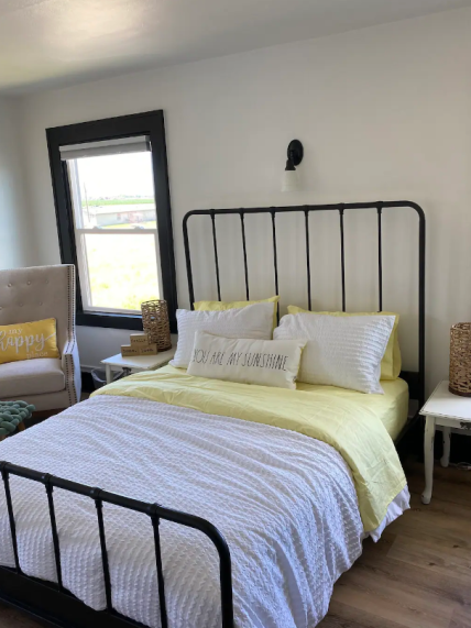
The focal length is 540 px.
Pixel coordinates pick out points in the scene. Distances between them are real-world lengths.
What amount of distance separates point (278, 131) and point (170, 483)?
2.15 m

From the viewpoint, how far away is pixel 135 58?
310 centimetres

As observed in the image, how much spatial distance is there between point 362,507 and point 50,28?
8.06ft

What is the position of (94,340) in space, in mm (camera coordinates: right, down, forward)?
(-1108, 207, 4224)

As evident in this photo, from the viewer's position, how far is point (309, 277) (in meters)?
3.19

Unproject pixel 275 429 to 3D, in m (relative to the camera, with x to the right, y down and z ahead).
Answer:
(0.16, 0.46, 2.18)

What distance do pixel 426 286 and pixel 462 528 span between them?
1.18 metres

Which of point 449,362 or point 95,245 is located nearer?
point 449,362

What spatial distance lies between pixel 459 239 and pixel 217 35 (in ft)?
5.24

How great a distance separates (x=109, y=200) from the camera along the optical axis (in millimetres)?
3956

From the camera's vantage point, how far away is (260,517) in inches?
63.2

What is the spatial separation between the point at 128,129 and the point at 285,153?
116 centimetres

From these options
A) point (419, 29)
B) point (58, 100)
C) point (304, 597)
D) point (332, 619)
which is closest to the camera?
point (304, 597)

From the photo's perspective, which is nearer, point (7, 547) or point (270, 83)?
point (7, 547)

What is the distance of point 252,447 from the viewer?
201cm

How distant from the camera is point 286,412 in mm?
2263

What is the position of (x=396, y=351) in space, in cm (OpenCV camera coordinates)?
(84, 19, 285)

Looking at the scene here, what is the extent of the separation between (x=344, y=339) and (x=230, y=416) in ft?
2.39

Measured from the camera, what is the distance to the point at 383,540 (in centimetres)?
230

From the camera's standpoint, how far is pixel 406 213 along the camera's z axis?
2851 mm

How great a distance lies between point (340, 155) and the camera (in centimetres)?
297

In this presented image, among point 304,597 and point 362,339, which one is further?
point 362,339

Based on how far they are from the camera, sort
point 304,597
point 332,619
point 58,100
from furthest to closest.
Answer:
1. point 58,100
2. point 332,619
3. point 304,597
